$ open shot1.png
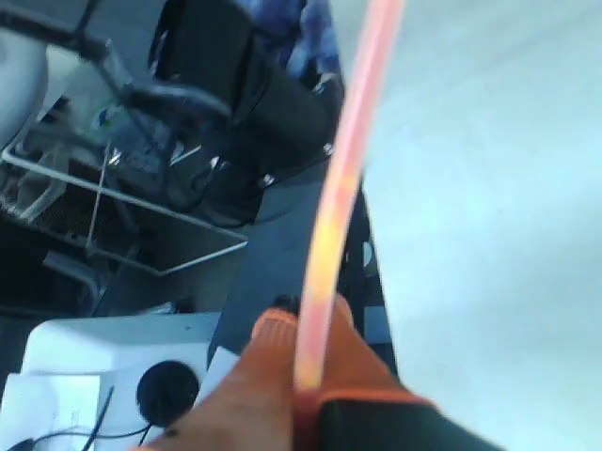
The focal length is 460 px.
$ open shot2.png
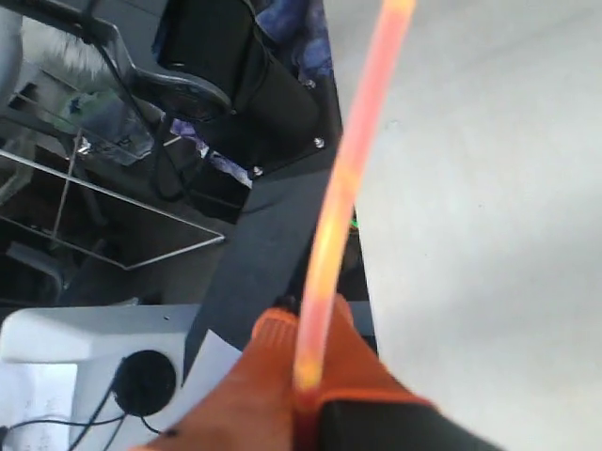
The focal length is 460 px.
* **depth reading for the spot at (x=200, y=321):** 20 inches
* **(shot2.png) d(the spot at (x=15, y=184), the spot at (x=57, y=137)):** 16 inches
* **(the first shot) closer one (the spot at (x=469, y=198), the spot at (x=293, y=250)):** The spot at (x=469, y=198)
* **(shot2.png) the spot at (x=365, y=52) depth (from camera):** 19 inches
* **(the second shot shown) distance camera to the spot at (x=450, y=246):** 14 inches
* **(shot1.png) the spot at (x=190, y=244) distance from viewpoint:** 75 inches
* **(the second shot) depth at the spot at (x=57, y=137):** 91 inches
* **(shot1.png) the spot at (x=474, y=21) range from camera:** 16 inches
